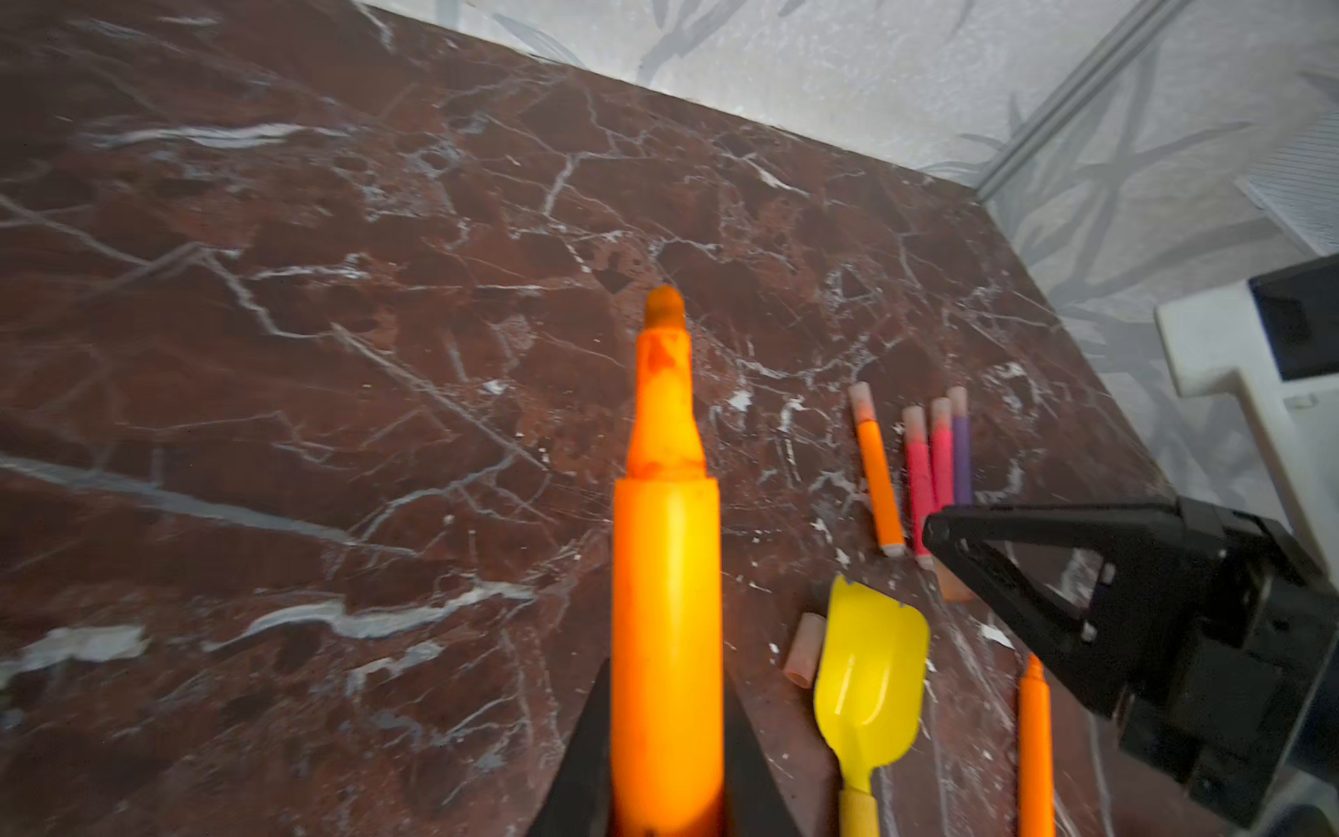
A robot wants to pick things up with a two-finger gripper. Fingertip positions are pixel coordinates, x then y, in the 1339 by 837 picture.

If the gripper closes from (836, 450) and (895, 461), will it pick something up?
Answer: Yes

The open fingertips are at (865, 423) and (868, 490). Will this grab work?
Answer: No

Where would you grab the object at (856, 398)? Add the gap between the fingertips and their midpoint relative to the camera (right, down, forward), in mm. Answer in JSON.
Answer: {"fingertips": [[847, 468], [892, 474]], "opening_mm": 45, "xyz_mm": [158, 40, 366]}

